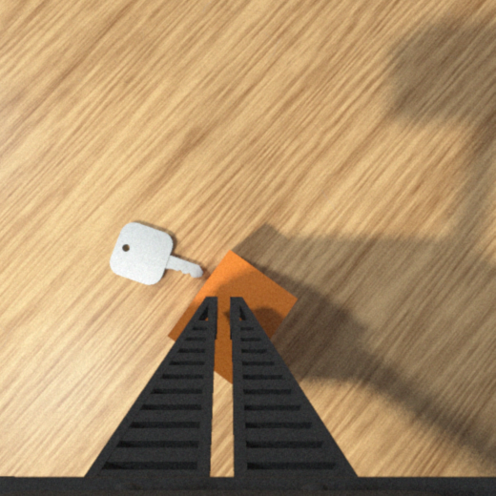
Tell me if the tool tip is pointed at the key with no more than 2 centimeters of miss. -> No.
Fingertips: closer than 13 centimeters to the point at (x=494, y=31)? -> No.
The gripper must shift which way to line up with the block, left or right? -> Right.
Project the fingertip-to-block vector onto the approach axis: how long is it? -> Around 0.6 centimeters.
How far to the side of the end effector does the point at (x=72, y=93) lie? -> 8.3 centimeters to the left.
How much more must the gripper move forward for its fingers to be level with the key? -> Around 3.8 centimeters.
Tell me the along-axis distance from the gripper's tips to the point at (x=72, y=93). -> Around 9.6 centimeters.
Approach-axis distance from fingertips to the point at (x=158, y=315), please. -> Around 2.2 centimeters.
